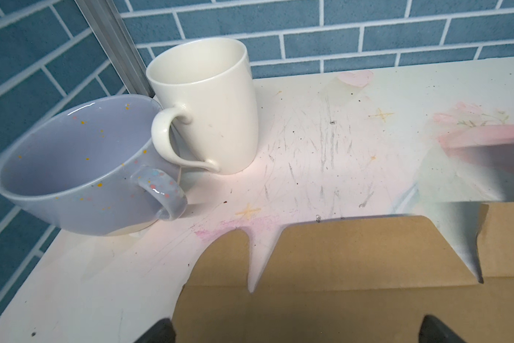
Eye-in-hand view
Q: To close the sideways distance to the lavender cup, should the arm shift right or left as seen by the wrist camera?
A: Left
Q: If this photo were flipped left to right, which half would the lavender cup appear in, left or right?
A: Right
